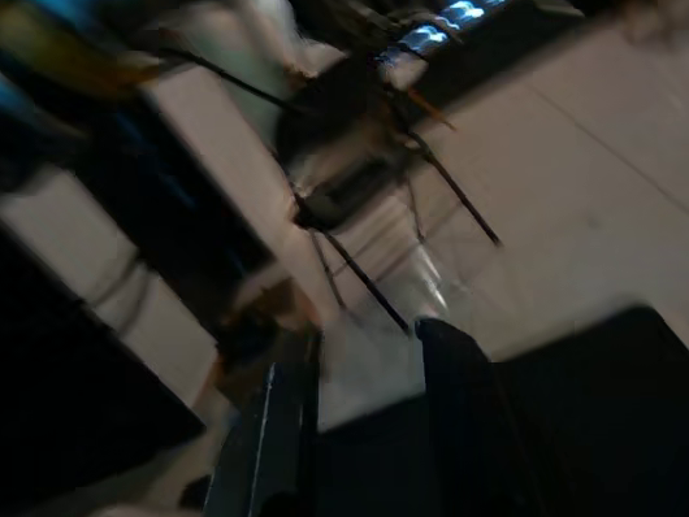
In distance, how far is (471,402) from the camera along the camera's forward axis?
82mm

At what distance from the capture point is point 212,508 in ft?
0.23

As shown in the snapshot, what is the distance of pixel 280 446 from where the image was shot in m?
0.07

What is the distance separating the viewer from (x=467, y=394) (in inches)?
3.28

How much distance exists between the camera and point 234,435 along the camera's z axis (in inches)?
3.05

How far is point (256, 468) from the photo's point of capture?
71 mm

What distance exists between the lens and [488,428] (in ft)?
0.26

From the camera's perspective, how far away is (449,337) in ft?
0.33
